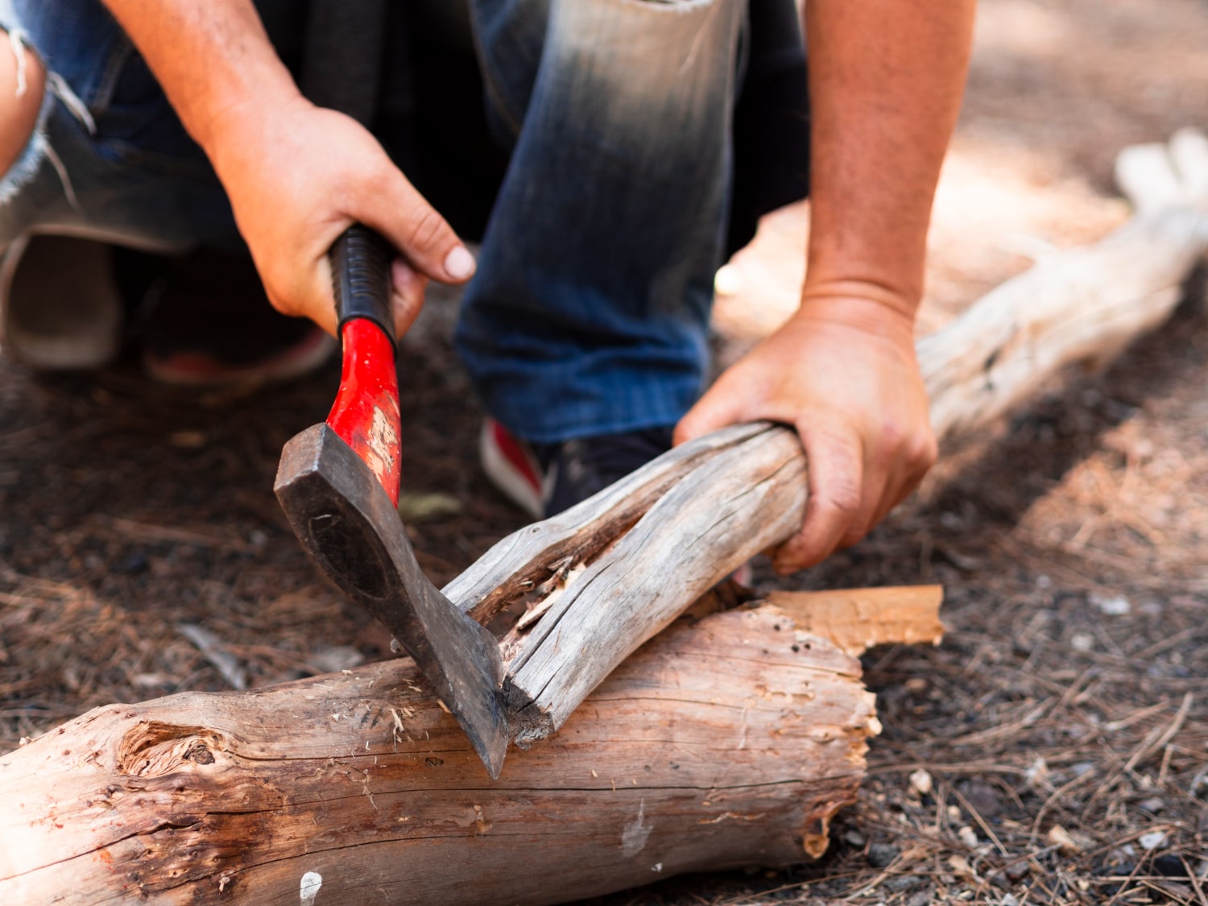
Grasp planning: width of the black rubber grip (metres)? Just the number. 0.027
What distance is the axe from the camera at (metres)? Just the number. 0.502
